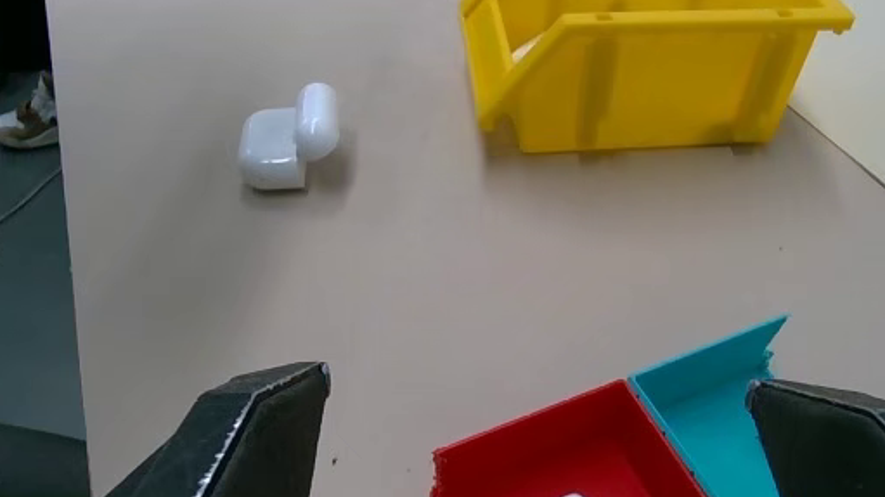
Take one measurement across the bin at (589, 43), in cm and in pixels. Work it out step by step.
Physical size ~ 17.7 cm
Edge pixels: (466, 43), (811, 43)
Apparent size = 811 - 466 = 345 px
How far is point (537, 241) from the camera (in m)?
0.316
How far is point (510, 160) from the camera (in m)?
0.357
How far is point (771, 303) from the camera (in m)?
0.294
